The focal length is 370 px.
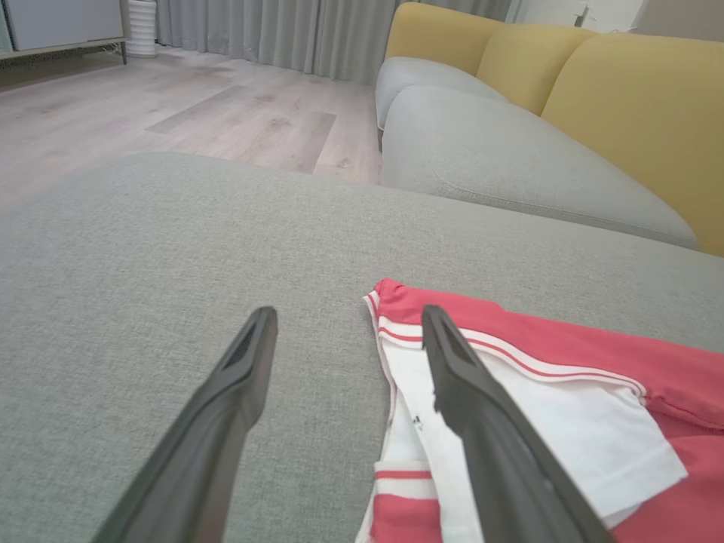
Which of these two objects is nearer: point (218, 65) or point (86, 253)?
point (86, 253)

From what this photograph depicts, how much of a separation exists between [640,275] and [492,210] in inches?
6.57

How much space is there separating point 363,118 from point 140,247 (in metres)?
2.272

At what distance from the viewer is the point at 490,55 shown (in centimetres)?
231.4

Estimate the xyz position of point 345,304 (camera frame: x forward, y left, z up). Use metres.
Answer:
(0.254, 0.012, -0.023)

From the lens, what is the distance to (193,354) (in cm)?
20.2

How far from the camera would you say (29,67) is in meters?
1.970

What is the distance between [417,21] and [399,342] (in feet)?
9.250

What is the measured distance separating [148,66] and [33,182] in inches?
75.94

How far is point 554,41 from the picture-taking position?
5.090ft

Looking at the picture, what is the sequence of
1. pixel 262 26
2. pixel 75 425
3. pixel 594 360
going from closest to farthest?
pixel 75 425, pixel 594 360, pixel 262 26

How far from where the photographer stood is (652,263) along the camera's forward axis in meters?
0.404

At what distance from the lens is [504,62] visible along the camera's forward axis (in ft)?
6.767

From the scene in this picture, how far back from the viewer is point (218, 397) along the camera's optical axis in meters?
0.072

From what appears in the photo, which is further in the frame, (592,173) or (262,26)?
(262,26)

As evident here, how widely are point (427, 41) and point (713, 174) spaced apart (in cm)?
223.3

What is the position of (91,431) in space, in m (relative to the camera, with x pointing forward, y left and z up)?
(0.162, 0.127, -0.076)

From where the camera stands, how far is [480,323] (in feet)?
0.817

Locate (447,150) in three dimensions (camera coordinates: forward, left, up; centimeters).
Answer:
(76.2, -17.3, 24.5)

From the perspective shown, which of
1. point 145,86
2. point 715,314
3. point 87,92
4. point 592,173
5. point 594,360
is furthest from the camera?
point 145,86

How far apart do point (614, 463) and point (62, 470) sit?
26.1cm

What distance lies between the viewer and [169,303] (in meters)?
0.228

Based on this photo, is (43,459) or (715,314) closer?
(43,459)
